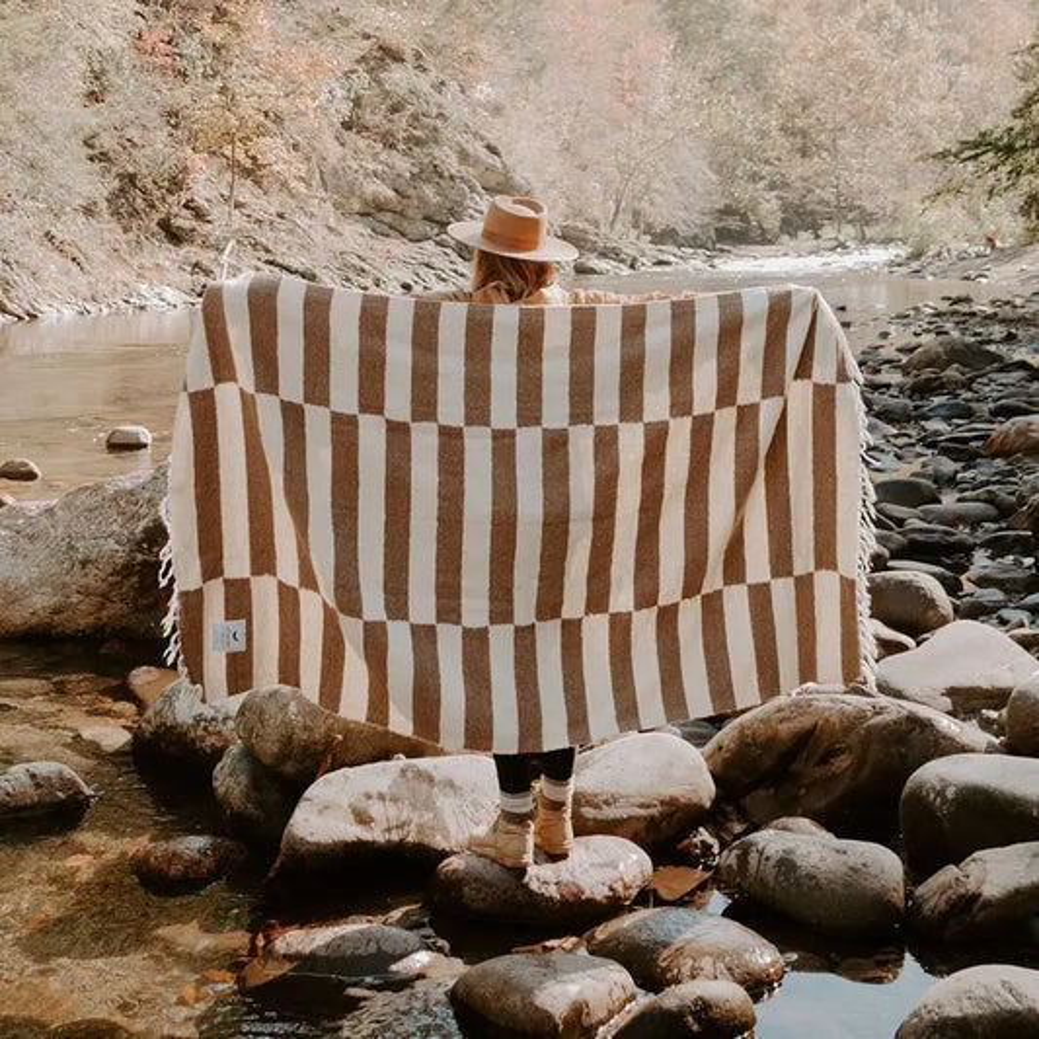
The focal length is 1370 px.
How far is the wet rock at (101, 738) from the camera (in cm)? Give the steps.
Edges: (78, 736), (132, 738)
Physical size: about 19.6 cm
Size in pixels = sqrt((132 - 78)^2 + (738 - 736)^2) = 54 px
Depth = focal length * physical size / size in pixels = 1370 * 19.6 / 54 = 497.3 cm
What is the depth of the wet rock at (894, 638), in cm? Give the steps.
Edges: (874, 641), (915, 641)
Physical size: about 16.6 cm
Size in pixels = 915 - 874 = 41 px
Depth = focal length * physical size / size in pixels = 1370 * 16.6 / 41 = 554.7 cm
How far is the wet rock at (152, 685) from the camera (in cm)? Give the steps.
Edges: (139, 707), (176, 671)
Physical size: about 20.5 cm
Size in pixels = sqrt((176 - 139)^2 + (707 - 671)^2) = 52 px
Depth = focal length * physical size / size in pixels = 1370 * 20.5 / 52 = 540.1 cm
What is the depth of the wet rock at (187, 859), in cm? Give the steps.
Edges: (131, 868), (244, 854)
Physical size: about 32.9 cm
Size in pixels = sqrt((244 - 131)^2 + (868 - 854)^2) = 114 px
Depth = focal length * physical size / size in pixels = 1370 * 32.9 / 114 = 395.4 cm
